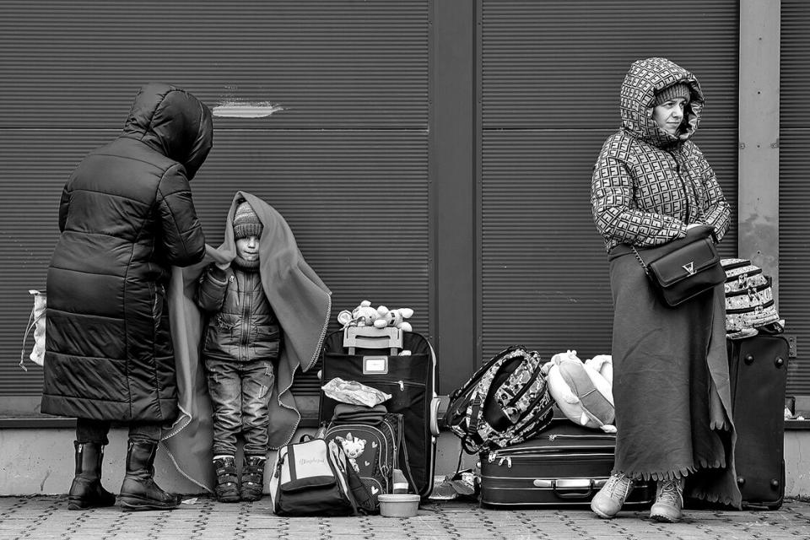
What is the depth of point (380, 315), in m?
11.299
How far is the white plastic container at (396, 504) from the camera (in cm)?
990.5
